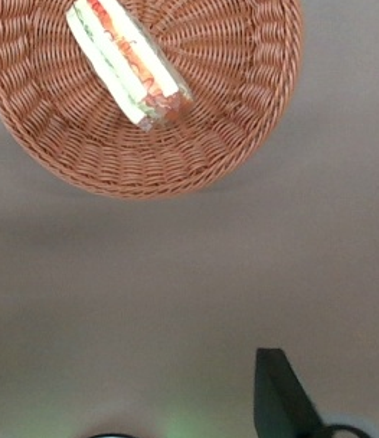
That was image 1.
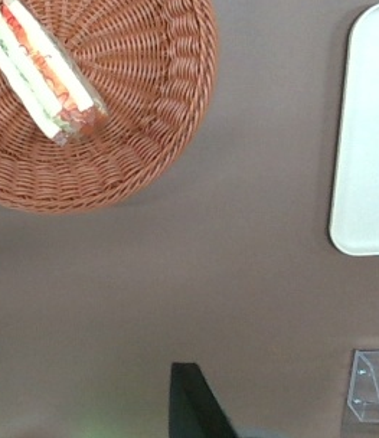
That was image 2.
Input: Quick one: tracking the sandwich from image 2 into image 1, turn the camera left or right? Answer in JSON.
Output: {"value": "right"}
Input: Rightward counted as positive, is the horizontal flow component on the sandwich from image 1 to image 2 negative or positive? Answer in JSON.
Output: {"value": "negative"}
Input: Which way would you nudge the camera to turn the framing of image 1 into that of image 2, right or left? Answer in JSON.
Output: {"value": "right"}
